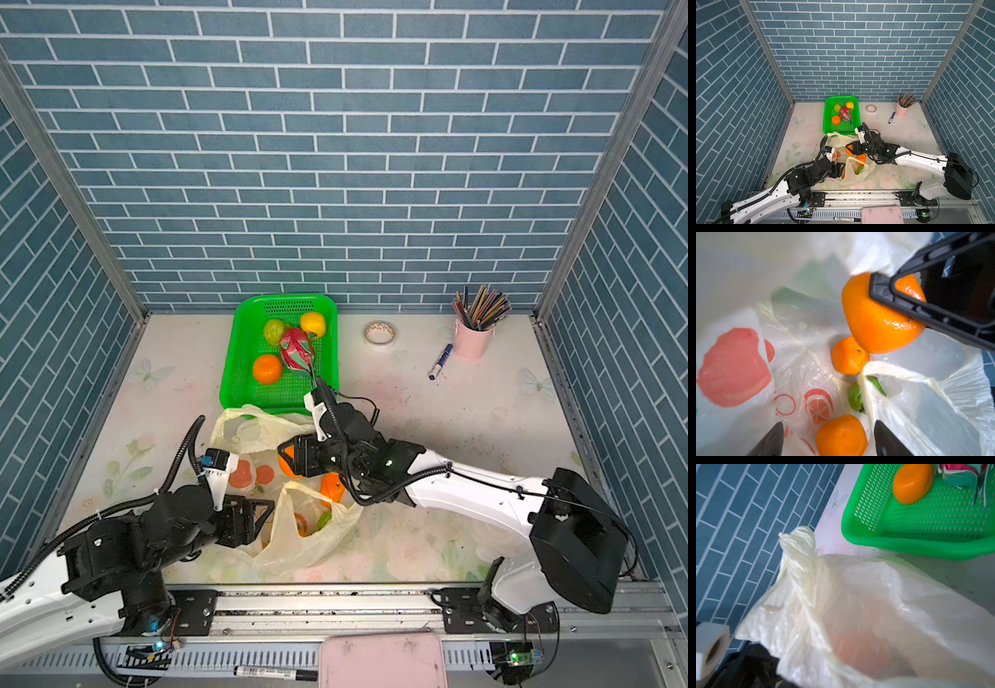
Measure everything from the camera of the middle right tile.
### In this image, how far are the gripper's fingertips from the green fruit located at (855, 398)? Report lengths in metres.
0.135

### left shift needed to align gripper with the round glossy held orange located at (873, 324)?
no

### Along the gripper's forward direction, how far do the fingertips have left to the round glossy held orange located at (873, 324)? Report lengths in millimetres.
18

